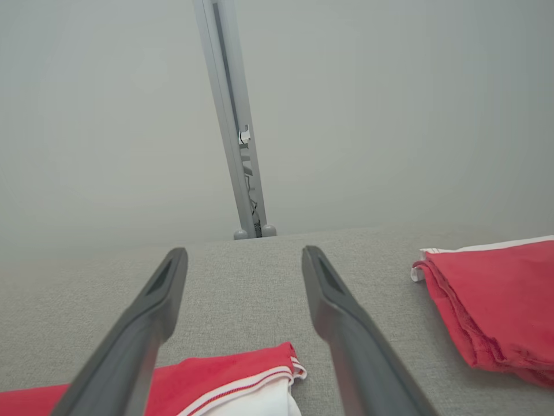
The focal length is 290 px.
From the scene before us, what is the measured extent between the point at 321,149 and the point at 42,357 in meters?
0.603

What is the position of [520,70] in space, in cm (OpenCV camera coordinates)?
(46.7, -26.5, 58.2)

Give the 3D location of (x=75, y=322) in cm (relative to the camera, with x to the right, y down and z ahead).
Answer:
(-23.6, 13.6, 30.5)

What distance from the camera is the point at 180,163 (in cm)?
66.2

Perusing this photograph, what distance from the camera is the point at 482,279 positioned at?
26.1 centimetres

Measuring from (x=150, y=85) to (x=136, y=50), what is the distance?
0.074 metres

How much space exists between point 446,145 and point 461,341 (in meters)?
0.536

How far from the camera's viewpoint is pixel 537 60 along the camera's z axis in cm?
57.3

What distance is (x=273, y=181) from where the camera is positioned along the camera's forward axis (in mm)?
704

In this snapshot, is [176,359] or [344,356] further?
[176,359]

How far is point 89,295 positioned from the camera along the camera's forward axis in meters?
0.354

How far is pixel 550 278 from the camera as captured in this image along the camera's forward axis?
0.278 metres

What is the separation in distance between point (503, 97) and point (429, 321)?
22.02 inches

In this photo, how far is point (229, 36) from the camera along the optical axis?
1.861 feet

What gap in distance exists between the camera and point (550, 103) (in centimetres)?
60.5

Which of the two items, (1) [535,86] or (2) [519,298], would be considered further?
(1) [535,86]

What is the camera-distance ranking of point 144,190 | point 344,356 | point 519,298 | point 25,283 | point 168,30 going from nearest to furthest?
point 344,356 < point 519,298 < point 25,283 < point 168,30 < point 144,190

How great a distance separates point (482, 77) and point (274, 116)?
41.3 cm

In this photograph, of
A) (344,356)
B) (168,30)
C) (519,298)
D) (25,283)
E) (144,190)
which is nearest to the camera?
(344,356)

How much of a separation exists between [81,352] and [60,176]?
597 mm

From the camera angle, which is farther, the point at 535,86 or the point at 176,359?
the point at 535,86

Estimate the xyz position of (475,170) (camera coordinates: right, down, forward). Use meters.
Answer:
(0.433, -0.083, 0.670)

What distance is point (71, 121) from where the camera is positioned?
0.616 metres
